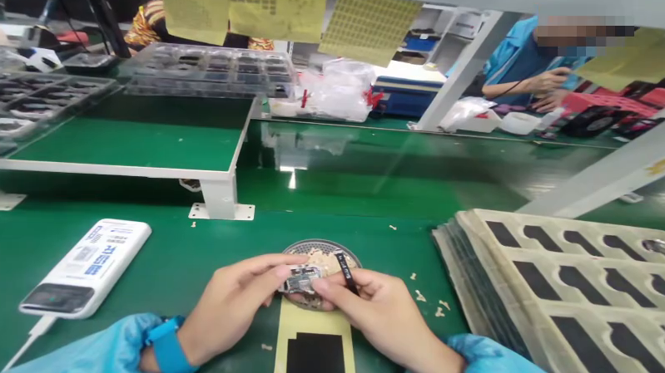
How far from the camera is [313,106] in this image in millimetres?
701

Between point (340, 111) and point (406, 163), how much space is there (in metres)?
0.31

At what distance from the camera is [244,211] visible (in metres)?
0.41

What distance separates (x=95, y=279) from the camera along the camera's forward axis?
0.26 meters

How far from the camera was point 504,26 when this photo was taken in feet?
1.83

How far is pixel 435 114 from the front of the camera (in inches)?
29.59

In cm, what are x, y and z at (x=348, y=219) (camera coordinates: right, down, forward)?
(2.5, 7.7, 46.6)

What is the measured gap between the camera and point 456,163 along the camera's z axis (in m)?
0.76

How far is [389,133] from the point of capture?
0.83 m

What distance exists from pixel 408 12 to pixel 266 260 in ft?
2.07

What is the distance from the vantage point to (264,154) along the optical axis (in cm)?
80.4

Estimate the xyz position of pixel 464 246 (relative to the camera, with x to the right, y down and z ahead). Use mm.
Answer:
(175, 108, 384)

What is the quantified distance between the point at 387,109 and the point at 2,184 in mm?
876

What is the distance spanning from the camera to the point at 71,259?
0.895 ft

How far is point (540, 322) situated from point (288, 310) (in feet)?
0.81

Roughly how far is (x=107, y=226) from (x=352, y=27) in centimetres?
63.4

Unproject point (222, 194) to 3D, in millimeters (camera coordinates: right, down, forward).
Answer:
(-147, 15, 328)

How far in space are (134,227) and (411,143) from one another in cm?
76.1
